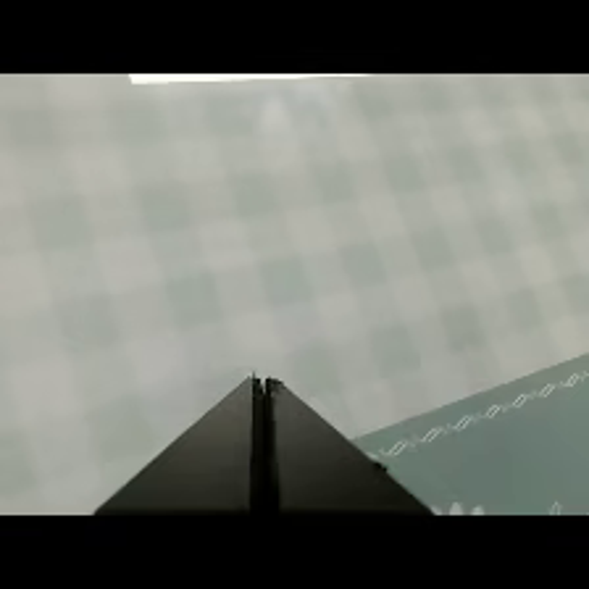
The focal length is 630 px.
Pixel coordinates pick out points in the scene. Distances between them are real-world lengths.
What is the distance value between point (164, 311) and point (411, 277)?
222 mm

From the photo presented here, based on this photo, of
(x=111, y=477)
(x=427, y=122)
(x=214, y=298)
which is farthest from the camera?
(x=427, y=122)

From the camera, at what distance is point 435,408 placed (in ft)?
1.714

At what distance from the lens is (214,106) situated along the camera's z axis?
522mm

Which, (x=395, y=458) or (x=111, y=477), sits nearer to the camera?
(x=111, y=477)

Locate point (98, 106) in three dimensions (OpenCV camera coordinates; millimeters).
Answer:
(-134, -151, 480)

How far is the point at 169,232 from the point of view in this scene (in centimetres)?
47.4

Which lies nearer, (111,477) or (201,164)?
(111,477)

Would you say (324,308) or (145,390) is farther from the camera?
(324,308)

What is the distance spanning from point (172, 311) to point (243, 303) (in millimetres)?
56

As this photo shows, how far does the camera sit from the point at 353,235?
1.777 ft

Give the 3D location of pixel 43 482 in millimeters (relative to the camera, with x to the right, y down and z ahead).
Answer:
(-144, 111, 393)

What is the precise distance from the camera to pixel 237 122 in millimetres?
526

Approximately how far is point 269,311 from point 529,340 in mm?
257

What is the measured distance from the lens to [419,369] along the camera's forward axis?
527mm

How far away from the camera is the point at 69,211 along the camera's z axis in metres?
0.448

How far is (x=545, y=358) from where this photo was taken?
1.909 feet

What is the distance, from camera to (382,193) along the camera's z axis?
0.564 m

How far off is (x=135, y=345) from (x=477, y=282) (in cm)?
31.7

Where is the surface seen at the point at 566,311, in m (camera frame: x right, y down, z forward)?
(0.282, 0.007, 0.609)

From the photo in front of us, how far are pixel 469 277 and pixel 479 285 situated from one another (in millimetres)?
13

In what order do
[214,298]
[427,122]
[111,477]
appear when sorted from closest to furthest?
[111,477]
[214,298]
[427,122]

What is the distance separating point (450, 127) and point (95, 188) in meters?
0.354
